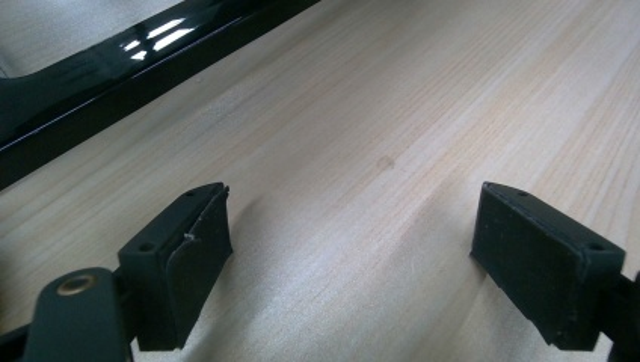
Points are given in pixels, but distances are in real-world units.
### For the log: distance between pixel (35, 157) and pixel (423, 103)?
14.5 centimeters

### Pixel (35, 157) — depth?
11.4 centimeters

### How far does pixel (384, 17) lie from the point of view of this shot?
15.8 centimeters

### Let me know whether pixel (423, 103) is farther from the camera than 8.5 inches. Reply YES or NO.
NO

